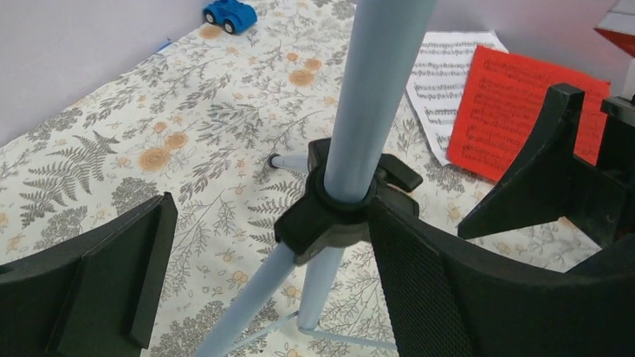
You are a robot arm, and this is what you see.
Give me the width of the small blue toy car at pixel column 230, row 14, please.
[A] 1.4 in
[B] 2.2 in
[B] 2.2 in
Distance, the black collar at pixel column 339, row 201 to the small blue toy car at pixel column 230, row 14?
[A] 23.0 in
[B] 11.1 in
[C] 47.5 in
[D] 5.4 in
[A] 23.0 in
Figure out whether the small blue toy car at pixel column 230, row 14 or the black collar at pixel column 339, row 201 is nearer the camera.
[A] the small blue toy car
[B] the black collar
[B] the black collar
